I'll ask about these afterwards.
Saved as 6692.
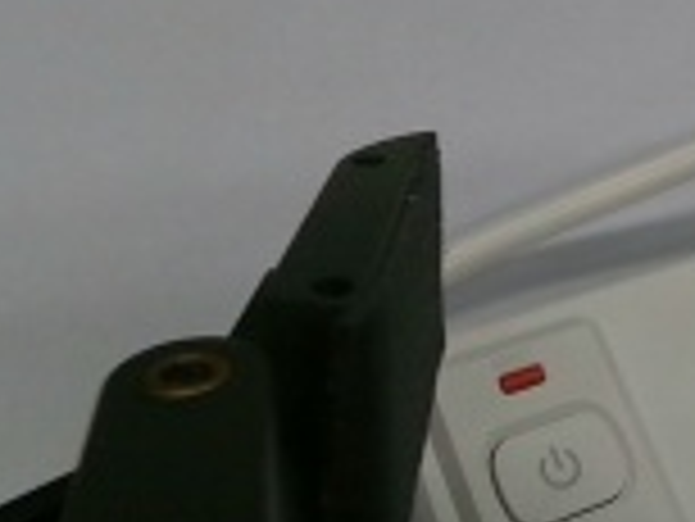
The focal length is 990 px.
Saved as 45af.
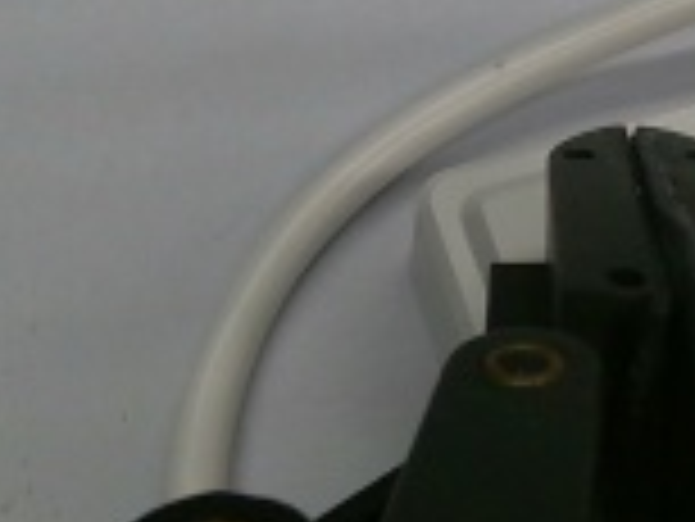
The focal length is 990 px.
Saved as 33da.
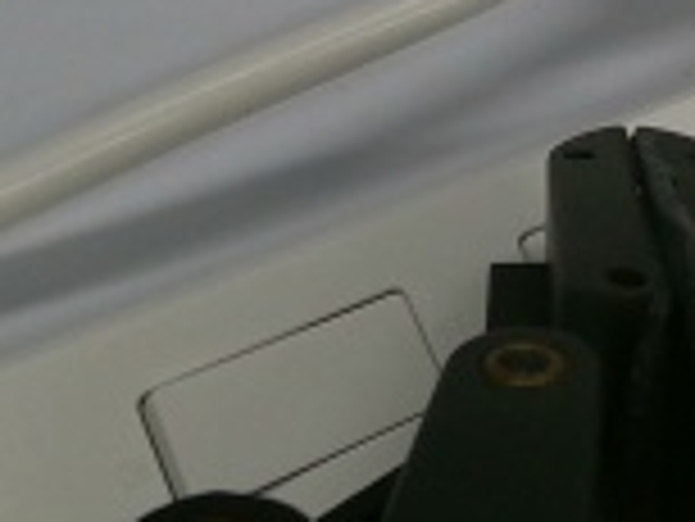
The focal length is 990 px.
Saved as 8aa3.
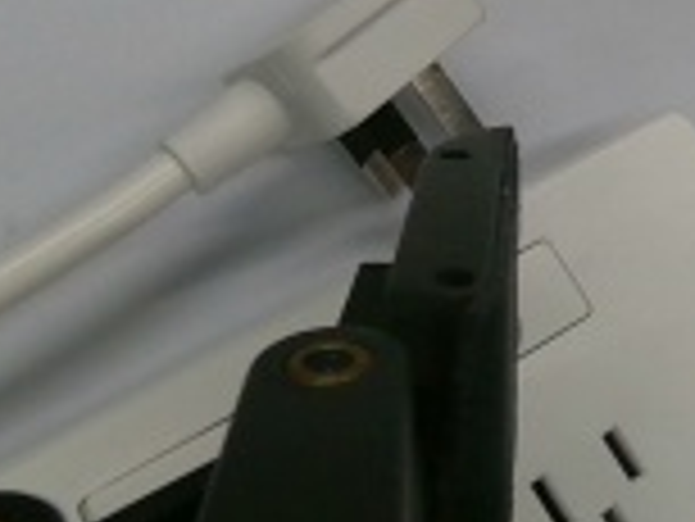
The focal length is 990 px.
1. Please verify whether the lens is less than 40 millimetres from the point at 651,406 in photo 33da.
no
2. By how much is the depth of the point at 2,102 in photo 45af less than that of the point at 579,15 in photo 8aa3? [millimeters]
32 millimetres
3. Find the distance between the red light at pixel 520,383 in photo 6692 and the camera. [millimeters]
143 millimetres
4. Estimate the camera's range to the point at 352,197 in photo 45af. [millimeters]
144 millimetres
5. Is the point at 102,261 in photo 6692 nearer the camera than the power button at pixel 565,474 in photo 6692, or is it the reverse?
the power button at pixel 565,474 in photo 6692
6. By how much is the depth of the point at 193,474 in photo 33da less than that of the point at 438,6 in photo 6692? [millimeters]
101 millimetres
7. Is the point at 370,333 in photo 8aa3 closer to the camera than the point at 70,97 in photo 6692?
yes
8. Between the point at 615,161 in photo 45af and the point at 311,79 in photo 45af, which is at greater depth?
the point at 311,79 in photo 45af
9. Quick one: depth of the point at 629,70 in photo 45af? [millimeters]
151 millimetres
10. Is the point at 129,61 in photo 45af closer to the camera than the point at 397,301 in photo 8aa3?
no
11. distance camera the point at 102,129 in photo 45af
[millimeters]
154 millimetres
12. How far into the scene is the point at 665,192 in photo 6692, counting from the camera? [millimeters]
188 millimetres
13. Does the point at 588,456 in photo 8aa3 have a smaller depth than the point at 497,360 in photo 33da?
no
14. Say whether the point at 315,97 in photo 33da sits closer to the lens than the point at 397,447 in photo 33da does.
no
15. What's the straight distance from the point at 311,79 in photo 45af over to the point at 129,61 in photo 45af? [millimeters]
27 millimetres
